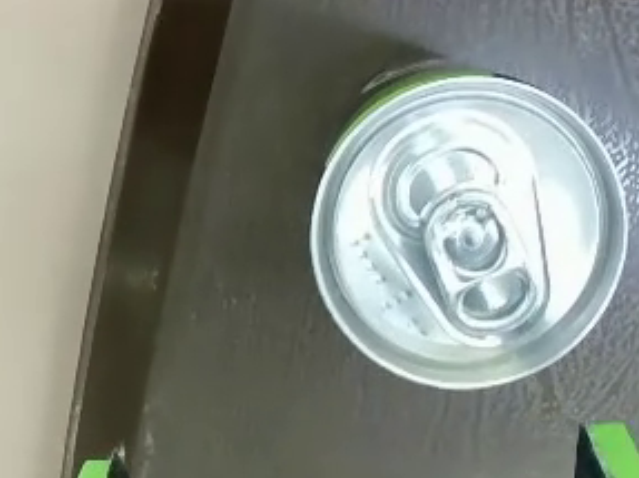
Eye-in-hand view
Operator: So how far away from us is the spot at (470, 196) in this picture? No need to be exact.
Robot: approximately 13 centimeters
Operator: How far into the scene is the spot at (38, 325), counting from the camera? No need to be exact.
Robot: approximately 26 centimeters
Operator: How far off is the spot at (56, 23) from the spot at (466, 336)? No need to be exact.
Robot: approximately 17 centimeters
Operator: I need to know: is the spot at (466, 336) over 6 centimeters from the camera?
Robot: yes
